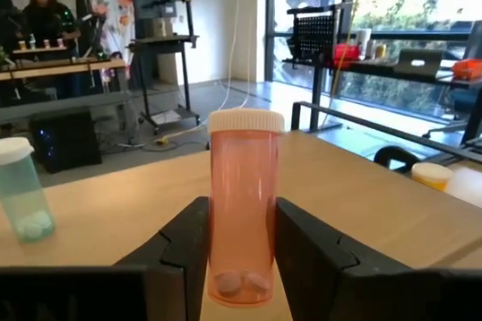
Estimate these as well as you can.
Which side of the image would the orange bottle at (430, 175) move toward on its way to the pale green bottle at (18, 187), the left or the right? Left.
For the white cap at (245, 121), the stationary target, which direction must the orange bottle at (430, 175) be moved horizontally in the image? Left.
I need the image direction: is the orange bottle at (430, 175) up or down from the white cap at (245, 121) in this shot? Down.
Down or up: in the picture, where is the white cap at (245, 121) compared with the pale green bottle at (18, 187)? Up.
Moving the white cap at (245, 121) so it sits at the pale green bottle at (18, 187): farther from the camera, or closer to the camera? Farther.
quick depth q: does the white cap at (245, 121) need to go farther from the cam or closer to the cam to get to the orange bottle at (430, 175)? Farther.
